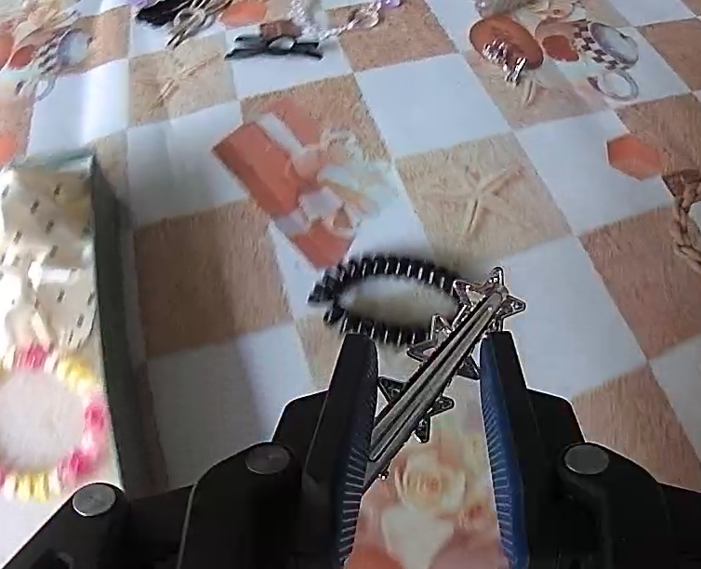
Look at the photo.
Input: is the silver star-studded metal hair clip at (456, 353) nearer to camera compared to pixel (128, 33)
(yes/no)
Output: yes
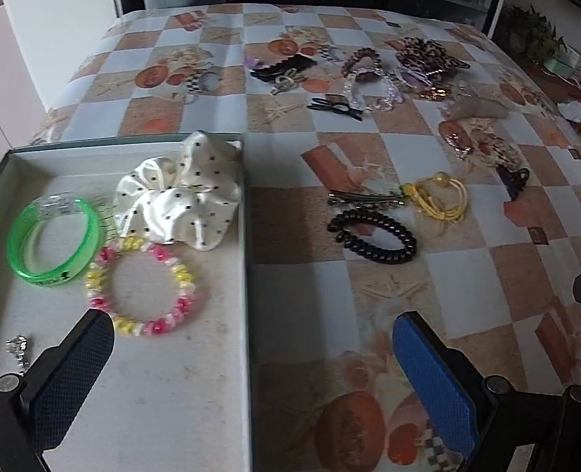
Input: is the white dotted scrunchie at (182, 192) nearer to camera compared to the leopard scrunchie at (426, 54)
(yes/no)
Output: yes
